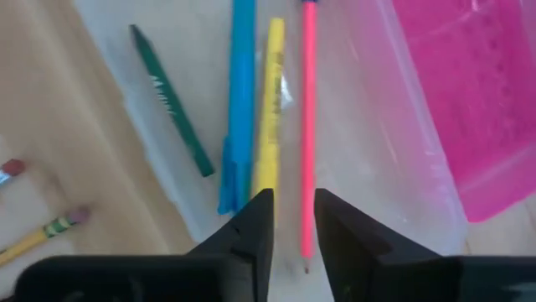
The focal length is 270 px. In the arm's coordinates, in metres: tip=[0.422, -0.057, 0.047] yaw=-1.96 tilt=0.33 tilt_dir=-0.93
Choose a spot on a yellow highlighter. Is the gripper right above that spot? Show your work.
Yellow highlighter: at (266, 164)
Going straight down, the gripper lands at: (273, 179)
Offset right in the image ≈ -0.004 m
Offset up in the image ≈ 0.008 m
Image right, in the arm's axes = (cos(yaw), sin(yaw)) = (cos(-1.96), sin(-1.96)) = (-0.379, -0.925)
Image up, in the arm's axes = (-sin(yaw), cos(yaw)) = (0.925, -0.379)
Move = offset right × image right + offset up × image up = -0.004 × (-0.379, -0.925) + 0.008 × (0.925, -0.379) = (0.009, 0.001) m
Goal = tip + move = (0.422, -0.057) + (0.009, 0.001) = (0.431, -0.056) m
Length of the move = √(0.009² + 0.001²) = 0.009 m
Lined up (within 0.02 m)? 0.009 < 0.02, so yes
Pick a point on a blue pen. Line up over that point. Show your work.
Blue pen: at (233, 190)
Going straight down, the gripper lands at: (273, 179)
Offset right in the image ≈ -0.023 m
Offset up in the image ≈ -0.005 m
Image right, in the arm's axes = (cos(yaw), sin(yaw)) = (cos(-1.96), sin(-1.96)) = (-0.379, -0.925)
Image up, in the arm's axes = (-sin(yaw), cos(yaw)) = (0.925, -0.379)
Move = offset right × image right + offset up × image up = -0.023 × (-0.379, -0.925) + (-0.005) × (0.925, -0.379) = (0.004, 0.023) m
Goal = tip + move = (0.422, -0.057) + (0.004, 0.023) = (0.426, -0.034) m
Length of the move = √(0.004² + 0.023²) = 0.023 m
Lined up before the move (within 0.02 m)? 0.023 ≥ 0.02, so no
